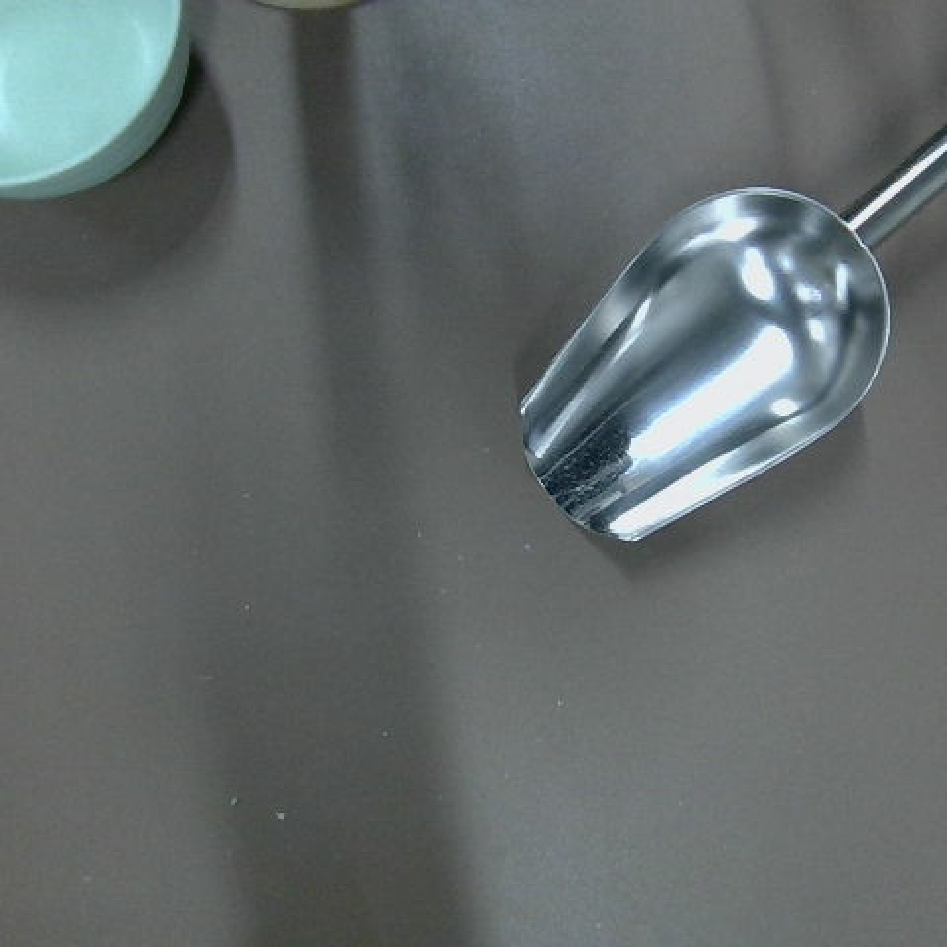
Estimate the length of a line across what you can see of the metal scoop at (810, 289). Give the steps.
True span ≈ 8.5 cm
Edges: (718, 196), (882, 361)
Span in the image = √((882 - 718)² + (361 - 196)²) = 233 px
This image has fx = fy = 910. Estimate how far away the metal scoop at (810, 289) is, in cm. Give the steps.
Distance from the camera = focal length · true span / span in the image = 910 · 8.5 / 233 = 33.2 cm
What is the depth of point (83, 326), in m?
0.372
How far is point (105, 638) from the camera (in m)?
0.362
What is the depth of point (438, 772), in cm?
35.7
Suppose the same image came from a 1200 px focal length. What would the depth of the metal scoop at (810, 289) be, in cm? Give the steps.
Distance from the camera = focal length · true span / span in the image = 1200 · 8.5 / 233 = 43.8 cm
